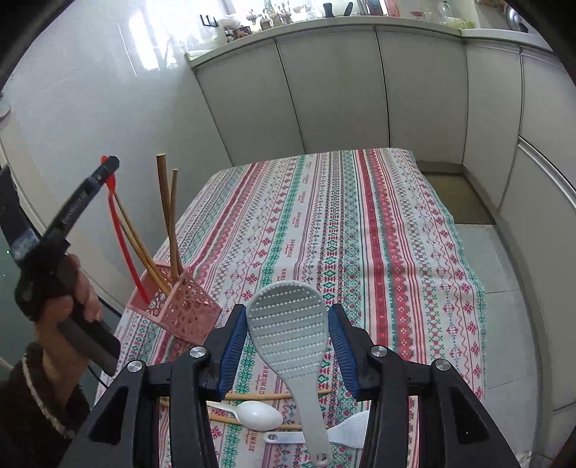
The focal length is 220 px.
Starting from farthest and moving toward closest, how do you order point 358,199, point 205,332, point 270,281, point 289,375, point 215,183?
1. point 215,183
2. point 358,199
3. point 270,281
4. point 205,332
5. point 289,375

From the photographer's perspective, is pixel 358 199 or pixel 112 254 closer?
pixel 358 199

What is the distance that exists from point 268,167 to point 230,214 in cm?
20.1

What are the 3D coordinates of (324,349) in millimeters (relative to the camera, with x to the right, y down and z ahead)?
(20, 54, 117)

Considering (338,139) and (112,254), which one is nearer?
(112,254)

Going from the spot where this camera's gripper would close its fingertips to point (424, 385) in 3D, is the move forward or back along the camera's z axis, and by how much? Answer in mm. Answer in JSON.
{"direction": "back", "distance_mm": 70}

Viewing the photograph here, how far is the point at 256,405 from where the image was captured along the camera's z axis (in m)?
0.205

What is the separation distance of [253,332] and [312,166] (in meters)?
0.503

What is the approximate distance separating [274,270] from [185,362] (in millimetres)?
268

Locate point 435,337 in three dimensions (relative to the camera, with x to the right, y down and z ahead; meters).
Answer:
(0.175, 0.101, 0.209)

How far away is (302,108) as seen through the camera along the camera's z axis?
2.683 ft

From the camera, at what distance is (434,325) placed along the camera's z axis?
219 mm

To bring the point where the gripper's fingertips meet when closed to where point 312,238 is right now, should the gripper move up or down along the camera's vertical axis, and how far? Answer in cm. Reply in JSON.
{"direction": "up", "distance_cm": 6.2}

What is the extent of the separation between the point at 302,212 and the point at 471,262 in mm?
625

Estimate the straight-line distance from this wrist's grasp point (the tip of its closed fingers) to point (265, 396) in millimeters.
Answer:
157

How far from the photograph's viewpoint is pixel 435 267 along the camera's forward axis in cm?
26.4

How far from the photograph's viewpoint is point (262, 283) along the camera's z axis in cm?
32.9

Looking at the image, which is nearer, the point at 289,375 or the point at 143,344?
the point at 289,375

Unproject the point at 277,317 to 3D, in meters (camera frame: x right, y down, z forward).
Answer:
(-0.007, 0.037, 0.124)

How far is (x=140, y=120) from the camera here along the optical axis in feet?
1.709

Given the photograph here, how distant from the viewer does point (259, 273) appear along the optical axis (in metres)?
0.340

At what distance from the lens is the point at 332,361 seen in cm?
23.1

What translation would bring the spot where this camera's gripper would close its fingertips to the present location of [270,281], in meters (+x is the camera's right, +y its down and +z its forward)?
(-0.029, 0.005, 0.198)

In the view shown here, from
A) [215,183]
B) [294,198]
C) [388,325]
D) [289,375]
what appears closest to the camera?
[289,375]

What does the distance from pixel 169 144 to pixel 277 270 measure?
0.703 m

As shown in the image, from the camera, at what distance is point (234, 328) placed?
96 mm

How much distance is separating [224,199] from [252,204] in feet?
0.312
